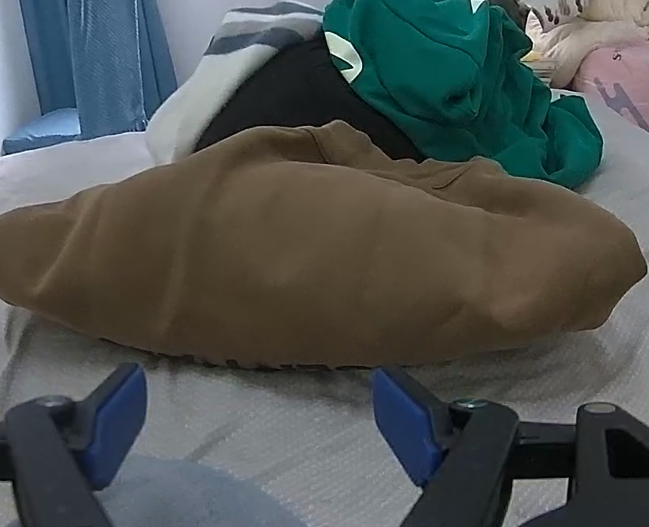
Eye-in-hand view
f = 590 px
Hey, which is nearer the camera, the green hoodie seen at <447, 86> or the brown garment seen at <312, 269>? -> the brown garment
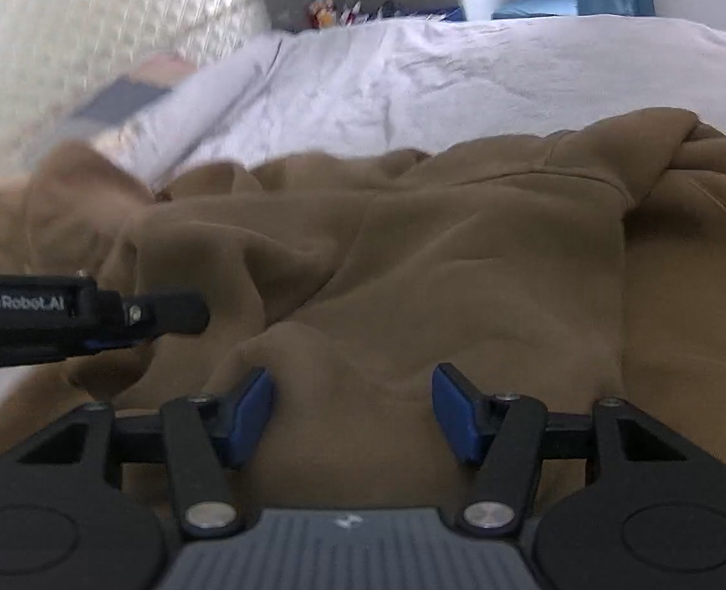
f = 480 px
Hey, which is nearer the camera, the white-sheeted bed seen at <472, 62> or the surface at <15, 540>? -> the surface at <15, 540>
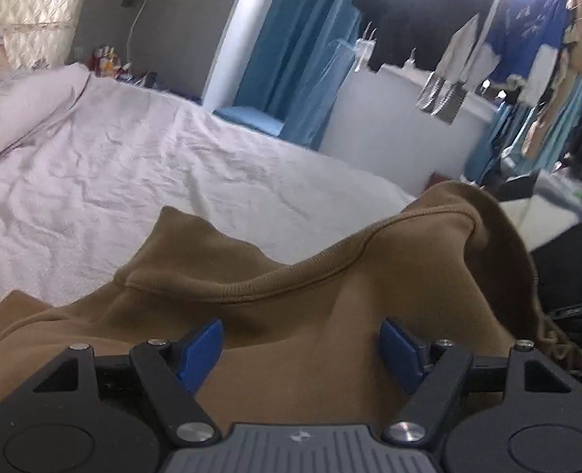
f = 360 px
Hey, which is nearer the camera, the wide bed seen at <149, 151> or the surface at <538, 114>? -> the wide bed seen at <149, 151>
